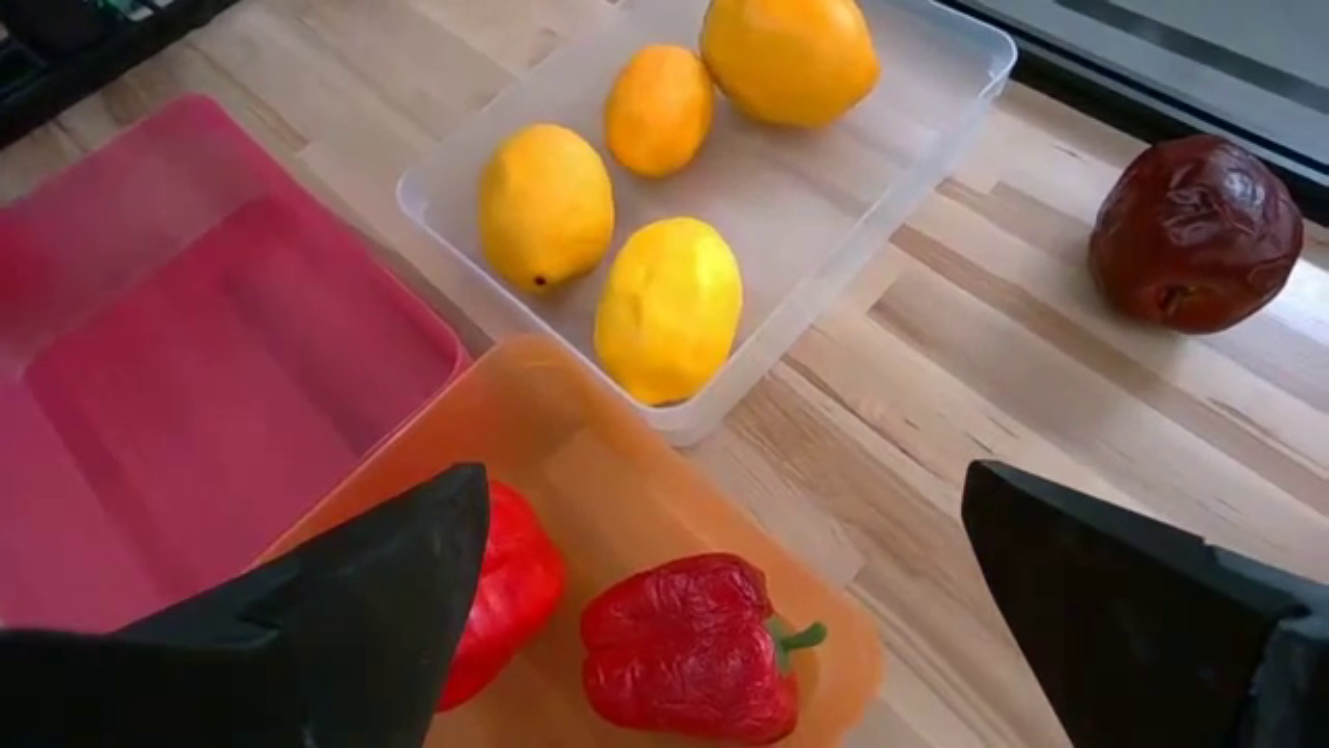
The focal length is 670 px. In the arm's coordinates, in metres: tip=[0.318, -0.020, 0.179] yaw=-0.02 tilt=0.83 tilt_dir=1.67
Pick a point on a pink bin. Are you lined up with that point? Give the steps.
Pink bin: pixel (187, 356)
Going straight down, the gripper lands at: (758, 606)
Offset right in the image: about -0.306 m
Offset up in the image: about 0.140 m
Image right, in the arm's axes = (cos(yaw), sin(yaw)) = (cos(-0.02), sin(-0.02)) = (1.000, -0.020)
Image up, in the arm's axes = (-sin(yaw), cos(yaw)) = (0.020, 1.000)
Move = offset right * image right + offset up * image up = -0.306 * (1.000, -0.020) + 0.140 * (0.020, 1.000) = (-0.303, 0.146) m
Goal = tip + move = (0.318, -0.020) + (-0.303, 0.146) = (0.015, 0.126) m
Length of the move = sqrt((-0.303)^2 + 0.146^2) = 0.336 m
Lined up (within 0.02 m)? 0.336 >= 0.02, so no
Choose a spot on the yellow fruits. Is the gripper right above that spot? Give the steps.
Yellow fruits: pixel (669, 308)
Going straight down, the gripper lands at: (758, 606)
Offset right in the image: about -0.031 m
Offset up in the image: about 0.117 m
Image right, in the arm's axes = (cos(yaw), sin(yaw)) = (cos(-0.02), sin(-0.02)) = (1.000, -0.020)
Image up, in the arm's axes = (-sin(yaw), cos(yaw)) = (0.020, 1.000)
Move = offset right * image right + offset up * image up = -0.031 * (1.000, -0.020) + 0.117 * (0.020, 1.000) = (-0.029, 0.118) m
Goal = tip + move = (0.318, -0.020) + (-0.029, 0.118) = (0.289, 0.098) m
Length of the move = sqrt((-0.029)^2 + 0.118^2) = 0.122 m
Lined up (within 0.02 m)? 0.122 >= 0.02, so no
